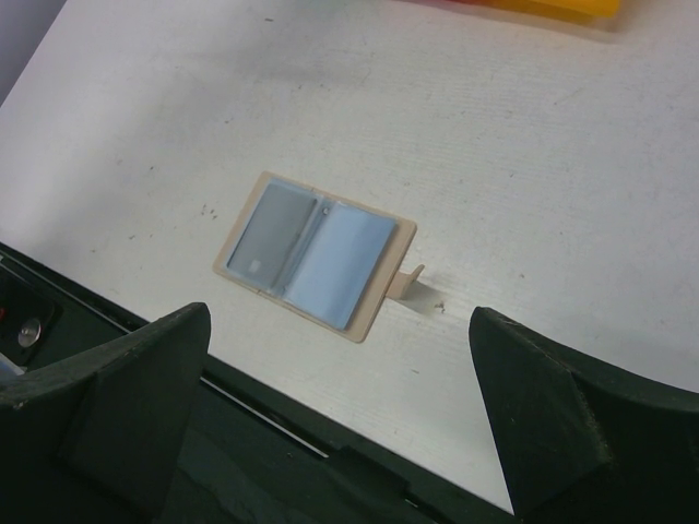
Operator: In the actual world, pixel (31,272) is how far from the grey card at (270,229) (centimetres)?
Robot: 30.4
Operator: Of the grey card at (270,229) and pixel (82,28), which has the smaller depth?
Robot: grey card at (270,229)
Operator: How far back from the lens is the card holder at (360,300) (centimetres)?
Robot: 33.6
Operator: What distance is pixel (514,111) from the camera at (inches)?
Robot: 13.5
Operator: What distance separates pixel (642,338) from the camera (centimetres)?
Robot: 26.7
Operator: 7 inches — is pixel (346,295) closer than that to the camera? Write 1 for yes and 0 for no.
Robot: 0
